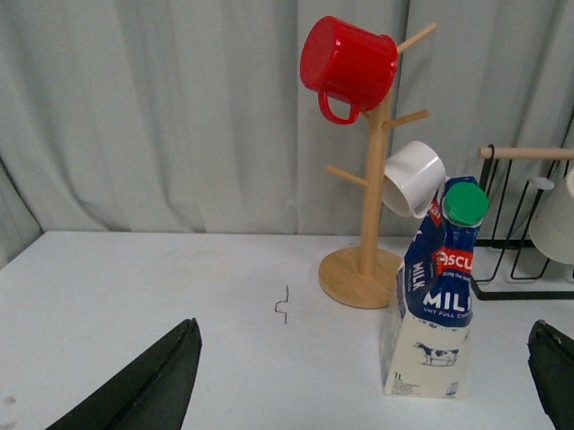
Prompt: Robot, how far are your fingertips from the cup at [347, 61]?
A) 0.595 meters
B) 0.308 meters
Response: B

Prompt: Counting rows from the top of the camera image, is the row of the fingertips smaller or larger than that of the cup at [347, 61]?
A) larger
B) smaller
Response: A

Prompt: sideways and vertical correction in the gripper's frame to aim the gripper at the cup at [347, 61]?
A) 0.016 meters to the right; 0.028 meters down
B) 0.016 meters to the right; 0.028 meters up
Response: B

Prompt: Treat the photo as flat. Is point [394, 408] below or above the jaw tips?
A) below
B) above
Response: A

